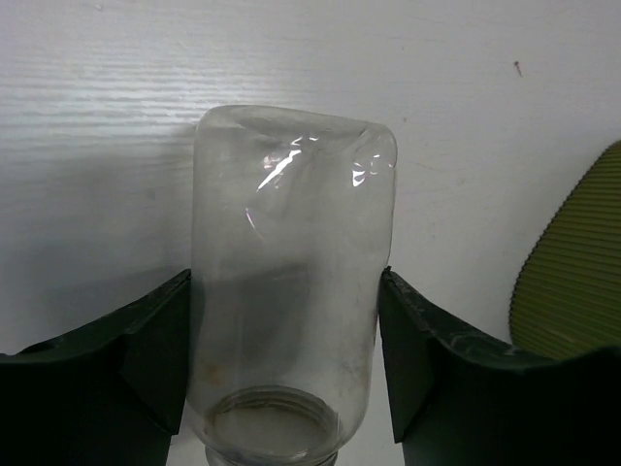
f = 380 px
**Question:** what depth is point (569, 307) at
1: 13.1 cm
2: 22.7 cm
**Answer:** 2

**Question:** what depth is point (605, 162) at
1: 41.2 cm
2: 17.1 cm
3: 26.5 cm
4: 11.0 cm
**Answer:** 3

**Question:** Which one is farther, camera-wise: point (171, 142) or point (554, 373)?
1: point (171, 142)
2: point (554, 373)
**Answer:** 1

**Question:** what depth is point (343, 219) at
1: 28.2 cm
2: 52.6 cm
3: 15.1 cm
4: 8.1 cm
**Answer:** 3

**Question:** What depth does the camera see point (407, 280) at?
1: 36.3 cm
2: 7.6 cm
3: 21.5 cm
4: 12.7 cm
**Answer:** 3

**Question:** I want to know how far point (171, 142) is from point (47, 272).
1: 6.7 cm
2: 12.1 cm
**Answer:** 1

